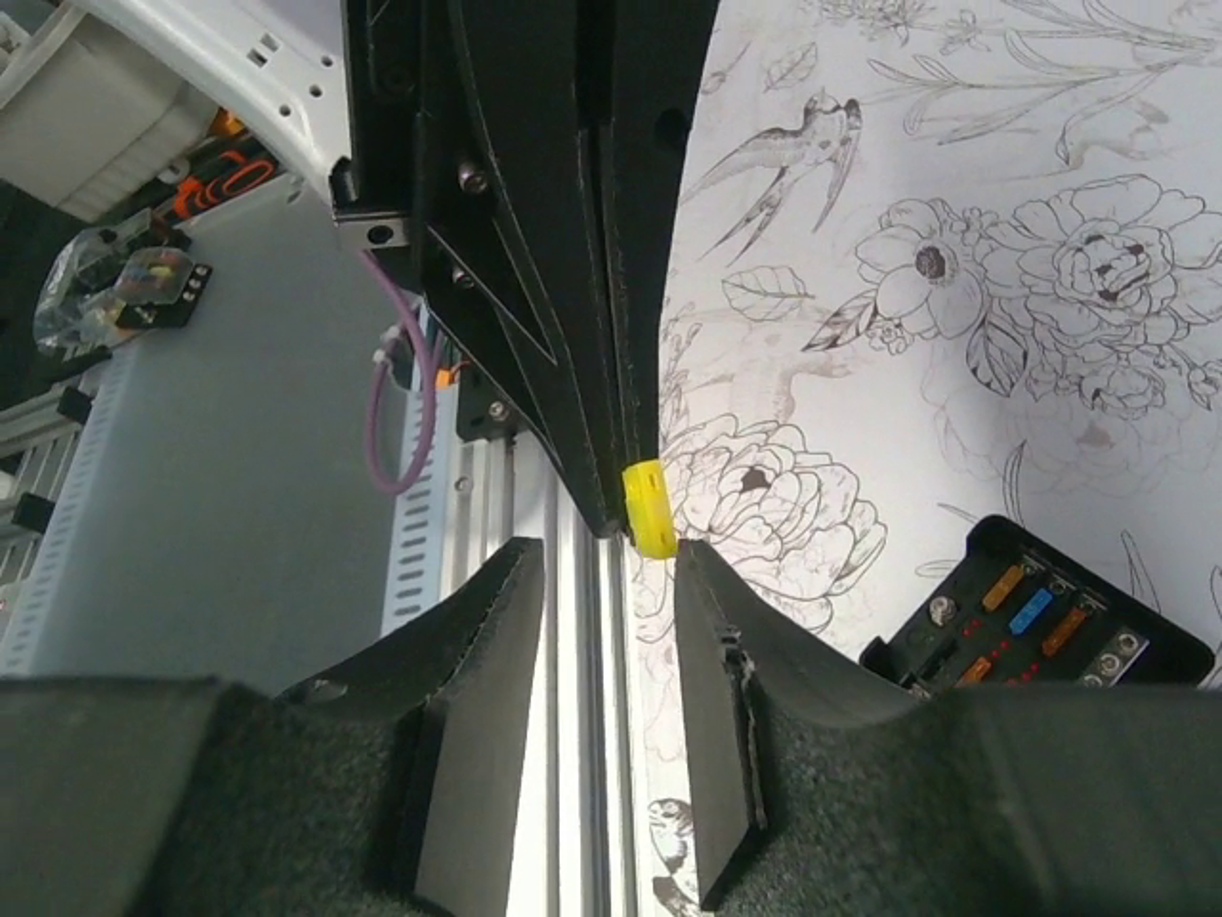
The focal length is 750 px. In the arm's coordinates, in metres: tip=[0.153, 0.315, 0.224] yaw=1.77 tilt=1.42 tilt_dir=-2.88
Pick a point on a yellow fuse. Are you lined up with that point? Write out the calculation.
Yellow fuse: at (646, 497)
Spot straight below the gripper: (801, 742)
Error right in the image ~ 0.012 m (measured in the arm's xy plane; from this camera angle, the point appears left of the landing spot)
Error up in the image ~ 0.011 m
Image right, in the arm's axes = (cos(yaw), sin(yaw)) = (cos(1.77), sin(1.77)) = (-0.198, 0.980)
Image up, in the arm's axes = (-sin(yaw), cos(yaw)) = (-0.980, -0.198)
Move = error right * image right + error up * image up = 0.012 * (-0.198, 0.980) + 0.011 * (-0.980, -0.198) = (-0.013, 0.010) m
Target = tip + move = (0.153, 0.315) + (-0.013, 0.010) = (0.140, 0.325) m
Length of the move = sqrt((-0.013)**2 + 0.010**2) = 0.016 m
Lined up (within 0.02 m)? 0.016 < 0.02, so yes
